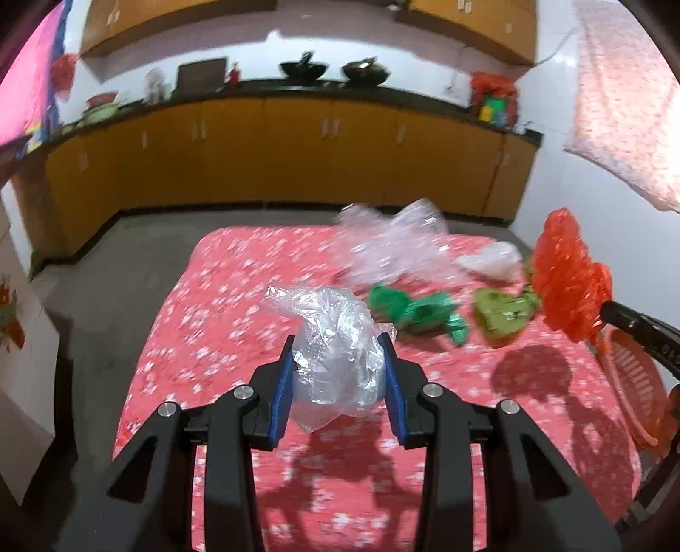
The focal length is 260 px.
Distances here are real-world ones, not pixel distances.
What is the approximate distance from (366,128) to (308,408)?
153.1 cm

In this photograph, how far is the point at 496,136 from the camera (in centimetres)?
135.7

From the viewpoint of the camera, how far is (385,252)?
0.880ft

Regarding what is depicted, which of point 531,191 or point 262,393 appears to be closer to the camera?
point 262,393

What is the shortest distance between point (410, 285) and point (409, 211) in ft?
0.316

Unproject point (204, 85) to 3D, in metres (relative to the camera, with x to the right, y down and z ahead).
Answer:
(-1.001, -1.413, 1.372)

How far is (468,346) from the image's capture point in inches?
9.84

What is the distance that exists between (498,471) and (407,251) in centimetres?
24.4

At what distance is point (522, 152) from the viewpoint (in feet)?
4.641

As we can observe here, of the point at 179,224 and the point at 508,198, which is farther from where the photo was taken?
the point at 508,198

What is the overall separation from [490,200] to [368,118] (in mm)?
1084

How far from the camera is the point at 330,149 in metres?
1.392

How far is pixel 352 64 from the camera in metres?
1.235

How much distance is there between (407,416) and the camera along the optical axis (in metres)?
0.065

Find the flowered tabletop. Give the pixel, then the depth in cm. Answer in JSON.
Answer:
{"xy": [221, 323], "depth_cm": 24.4}

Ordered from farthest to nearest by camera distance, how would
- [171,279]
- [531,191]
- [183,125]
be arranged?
1. [531,191]
2. [183,125]
3. [171,279]

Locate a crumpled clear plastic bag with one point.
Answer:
(336, 361)

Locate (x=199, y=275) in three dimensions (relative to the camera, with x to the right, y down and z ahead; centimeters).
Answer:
(-17.7, 0.0, 29.9)

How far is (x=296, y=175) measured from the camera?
4.821 ft
